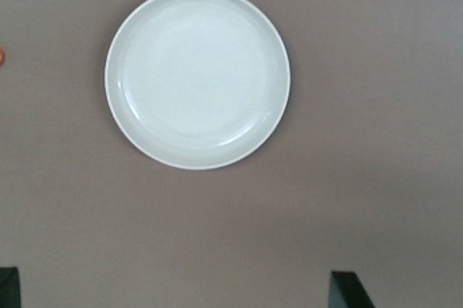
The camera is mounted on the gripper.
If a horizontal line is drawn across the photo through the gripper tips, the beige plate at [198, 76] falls above it.
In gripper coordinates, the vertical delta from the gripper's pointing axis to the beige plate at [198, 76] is 2.8 cm up.
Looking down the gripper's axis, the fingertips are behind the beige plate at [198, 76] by 42.5 cm.
